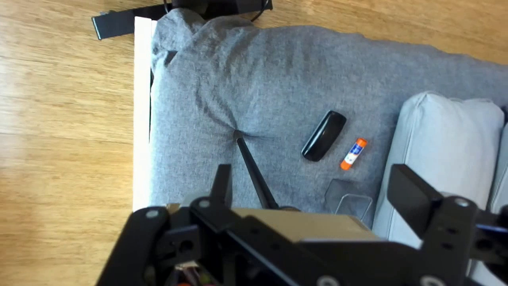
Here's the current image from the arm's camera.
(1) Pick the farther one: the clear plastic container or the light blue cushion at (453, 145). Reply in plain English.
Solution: Measured from the camera, the farther of the clear plastic container and the light blue cushion at (453, 145) is the clear plastic container.
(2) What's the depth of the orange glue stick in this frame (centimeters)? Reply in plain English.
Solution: As far as I can tell, the orange glue stick is 86.3 cm from the camera.
